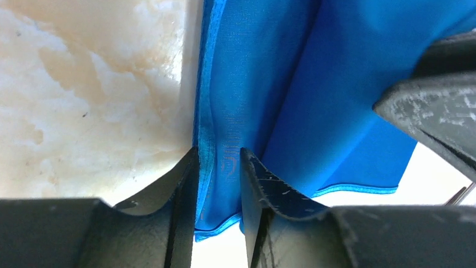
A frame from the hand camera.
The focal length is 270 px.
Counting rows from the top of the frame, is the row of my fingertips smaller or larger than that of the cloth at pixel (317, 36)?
larger
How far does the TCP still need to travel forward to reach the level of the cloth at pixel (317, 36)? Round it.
4 centimeters
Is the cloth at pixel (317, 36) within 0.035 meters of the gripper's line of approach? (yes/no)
no
